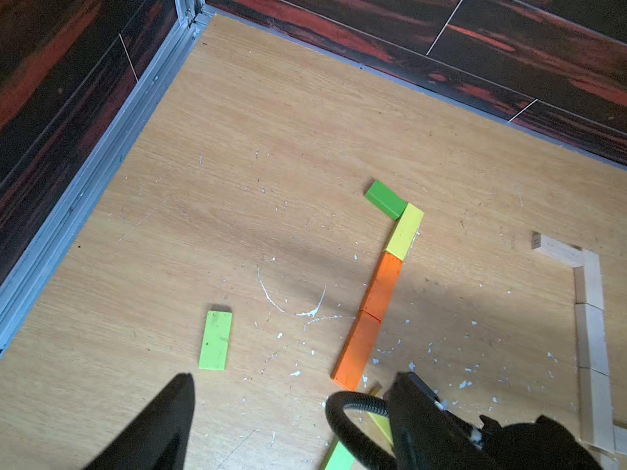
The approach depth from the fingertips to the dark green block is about 0.325 m.
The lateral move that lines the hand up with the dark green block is 0.155 m to the right.
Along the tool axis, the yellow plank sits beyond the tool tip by 0.290 m.
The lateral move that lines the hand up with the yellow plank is 0.180 m to the right.
